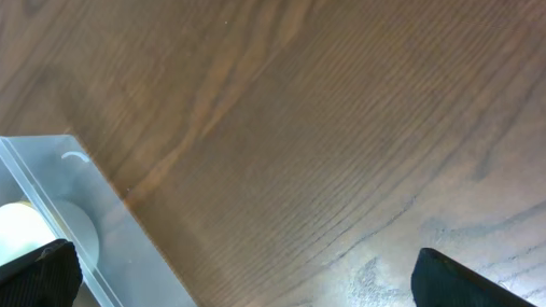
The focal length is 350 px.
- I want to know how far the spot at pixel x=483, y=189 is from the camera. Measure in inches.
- ~10.7 inches.
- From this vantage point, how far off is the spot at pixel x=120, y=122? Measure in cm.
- ~35.8 centimetres.
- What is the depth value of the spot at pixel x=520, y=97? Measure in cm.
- ~25.6 centimetres.
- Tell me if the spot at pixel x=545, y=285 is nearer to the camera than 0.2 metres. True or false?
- False.
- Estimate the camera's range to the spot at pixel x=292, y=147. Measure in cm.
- ~30.8 centimetres.
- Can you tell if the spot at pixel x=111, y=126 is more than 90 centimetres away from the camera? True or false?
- False.
